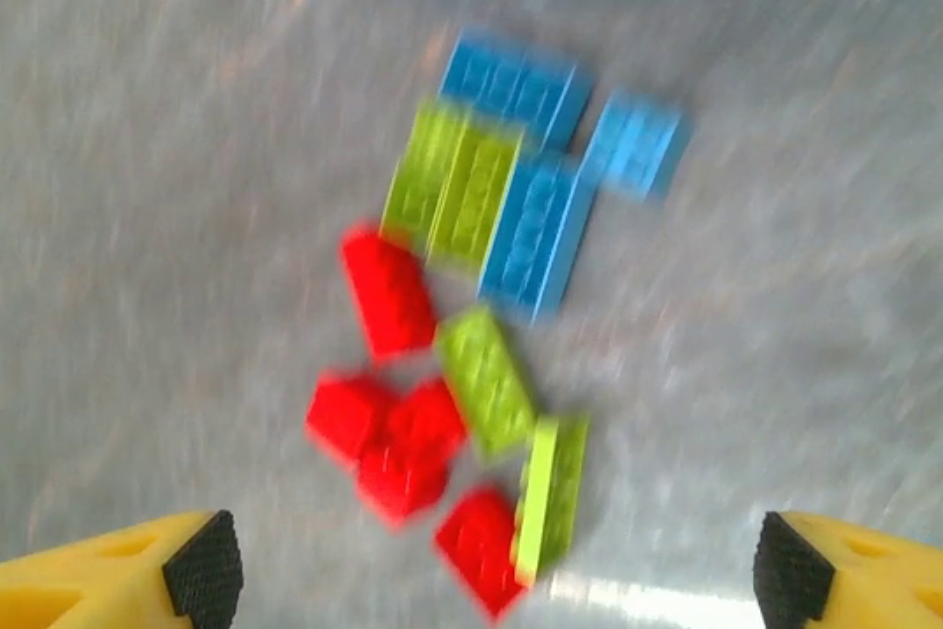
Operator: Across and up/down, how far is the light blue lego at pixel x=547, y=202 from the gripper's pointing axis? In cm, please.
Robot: You'd move 2.2 centimeters right and 2.3 centimeters down.
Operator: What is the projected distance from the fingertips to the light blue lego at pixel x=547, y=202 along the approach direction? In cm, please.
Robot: 20.7 centimeters more.
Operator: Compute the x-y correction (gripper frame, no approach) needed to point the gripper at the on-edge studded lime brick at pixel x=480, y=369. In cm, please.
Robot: Shift 0.7 centimeters left and 10.0 centimeters down.
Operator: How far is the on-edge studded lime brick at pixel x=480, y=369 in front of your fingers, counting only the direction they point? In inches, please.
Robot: Roughly 7.8 inches ahead of the tips.
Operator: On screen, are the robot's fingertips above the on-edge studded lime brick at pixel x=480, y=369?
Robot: No.
